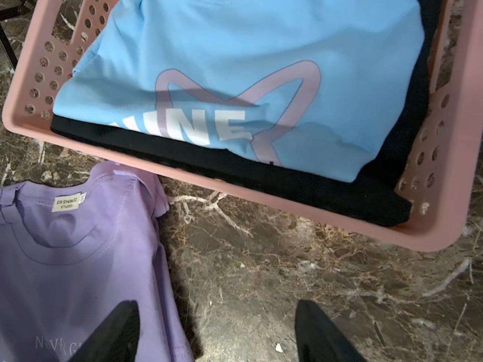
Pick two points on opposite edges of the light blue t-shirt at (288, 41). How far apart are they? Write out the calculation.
Physical size ≈ 24.4 cm
Edge pixels: (118, 2), (412, 70)
Apparent size = √((412 − 118)² + (70 − 2)²) = 302 px
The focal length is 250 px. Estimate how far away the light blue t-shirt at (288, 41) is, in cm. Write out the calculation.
Depth = focal length × physical size ÷ apparent size = 250 × 24.4 ÷ 302 = 20.2 cm
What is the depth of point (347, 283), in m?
0.205
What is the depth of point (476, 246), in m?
0.185
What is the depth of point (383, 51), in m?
0.163
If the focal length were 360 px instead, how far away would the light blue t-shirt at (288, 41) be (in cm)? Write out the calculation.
Depth = focal length × physical size ÷ apparent size = 360 × 24.4 ÷ 302 = 29.1 cm
